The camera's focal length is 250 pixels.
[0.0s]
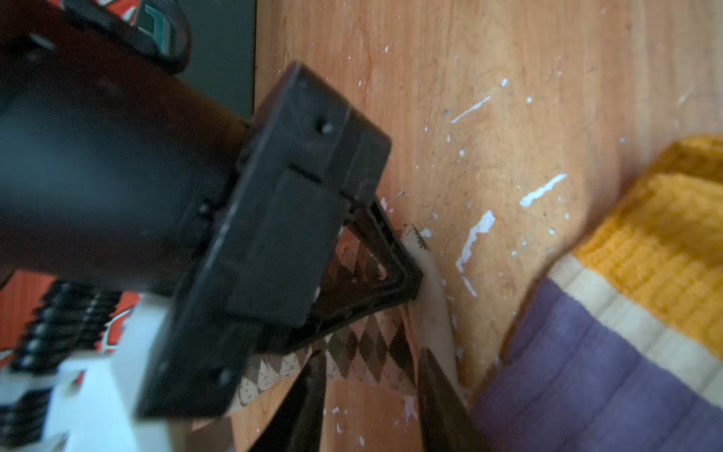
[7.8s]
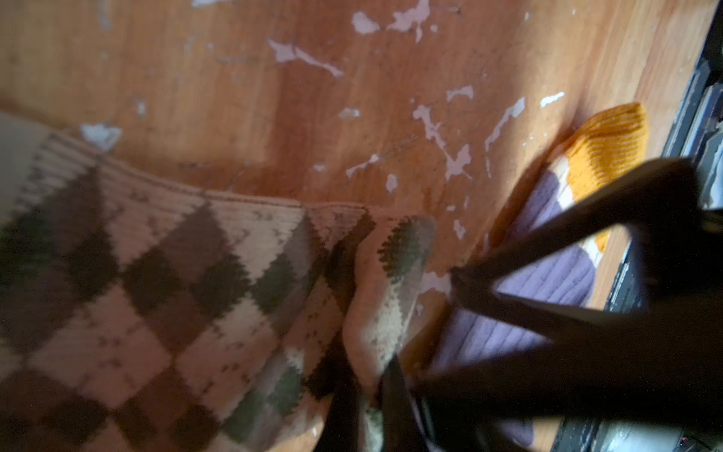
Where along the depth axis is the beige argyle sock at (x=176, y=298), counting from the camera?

6.9 centimetres.

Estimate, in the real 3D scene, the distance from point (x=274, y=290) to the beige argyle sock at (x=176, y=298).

2.5 centimetres.

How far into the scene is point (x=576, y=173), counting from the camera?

13.8 centimetres.

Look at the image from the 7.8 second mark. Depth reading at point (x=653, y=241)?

7.7 centimetres.

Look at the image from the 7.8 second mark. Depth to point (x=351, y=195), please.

9.4 centimetres.

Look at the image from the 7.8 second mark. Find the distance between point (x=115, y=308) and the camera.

6.4 centimetres.

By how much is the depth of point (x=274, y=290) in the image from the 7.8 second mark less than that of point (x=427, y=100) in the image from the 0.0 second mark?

6.7 centimetres.

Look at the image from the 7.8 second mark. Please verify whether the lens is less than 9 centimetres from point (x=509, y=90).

No.

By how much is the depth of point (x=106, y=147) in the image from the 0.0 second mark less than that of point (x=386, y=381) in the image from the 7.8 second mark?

2.7 centimetres.

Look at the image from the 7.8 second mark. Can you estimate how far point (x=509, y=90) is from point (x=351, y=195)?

8.9 centimetres.

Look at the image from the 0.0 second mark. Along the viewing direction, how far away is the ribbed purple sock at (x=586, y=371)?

8.8 centimetres.

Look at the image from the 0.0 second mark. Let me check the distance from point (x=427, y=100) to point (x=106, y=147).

13.9 centimetres.

